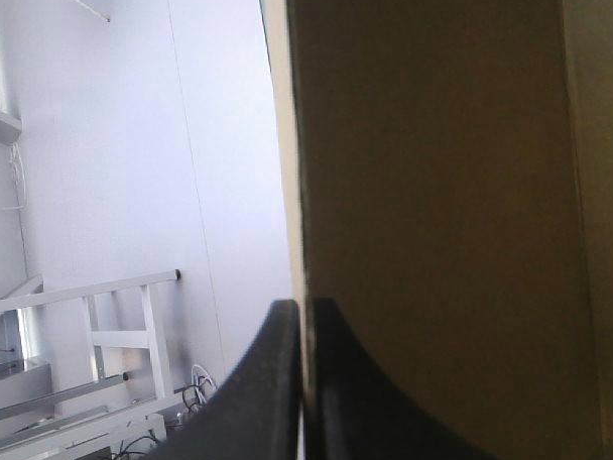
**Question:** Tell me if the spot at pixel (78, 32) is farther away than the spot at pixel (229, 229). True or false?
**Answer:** true

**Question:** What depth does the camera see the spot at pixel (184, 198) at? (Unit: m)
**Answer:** 2.35 metres

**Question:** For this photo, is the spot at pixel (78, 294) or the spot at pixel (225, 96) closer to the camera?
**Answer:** the spot at pixel (225, 96)

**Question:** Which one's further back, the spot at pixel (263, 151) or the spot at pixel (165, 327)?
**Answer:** the spot at pixel (165, 327)

